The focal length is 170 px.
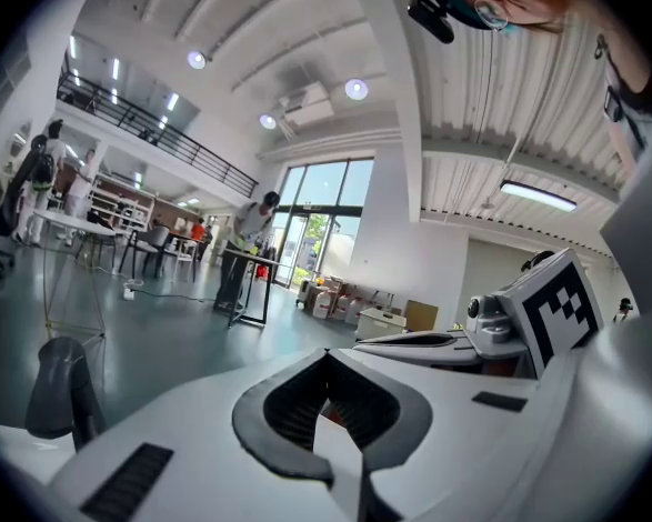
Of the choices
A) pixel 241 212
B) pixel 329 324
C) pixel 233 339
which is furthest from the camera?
pixel 329 324

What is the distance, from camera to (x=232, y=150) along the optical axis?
197.74 inches

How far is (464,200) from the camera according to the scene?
7.900ft

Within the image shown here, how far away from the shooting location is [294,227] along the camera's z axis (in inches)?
206.50

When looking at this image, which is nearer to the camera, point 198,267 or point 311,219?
point 198,267

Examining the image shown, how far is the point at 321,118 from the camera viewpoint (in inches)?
175.94

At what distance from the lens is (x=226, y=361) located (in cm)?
96.4

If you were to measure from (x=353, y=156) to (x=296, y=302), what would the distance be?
14.984 ft

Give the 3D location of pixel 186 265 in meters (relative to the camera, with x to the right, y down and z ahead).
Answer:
(-3.192, 0.104, 3.176)

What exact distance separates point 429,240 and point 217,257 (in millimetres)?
6309

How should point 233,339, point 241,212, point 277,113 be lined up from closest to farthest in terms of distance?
point 233,339 → point 241,212 → point 277,113

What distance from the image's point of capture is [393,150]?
388.1 centimetres

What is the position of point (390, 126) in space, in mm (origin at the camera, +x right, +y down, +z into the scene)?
(1697, -3568, 3579)

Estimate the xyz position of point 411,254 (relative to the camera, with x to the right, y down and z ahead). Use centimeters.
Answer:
(180.5, -13.3, 332.2)

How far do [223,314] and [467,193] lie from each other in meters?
3.97

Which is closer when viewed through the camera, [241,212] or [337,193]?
[241,212]

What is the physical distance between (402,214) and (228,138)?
6.33 m

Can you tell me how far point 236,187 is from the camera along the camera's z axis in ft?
18.05

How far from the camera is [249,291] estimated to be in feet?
6.63

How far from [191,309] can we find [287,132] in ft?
19.54

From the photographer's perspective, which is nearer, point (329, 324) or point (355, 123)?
point (329, 324)

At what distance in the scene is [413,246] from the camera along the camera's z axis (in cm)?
332.9

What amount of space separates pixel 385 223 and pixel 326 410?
3.64m
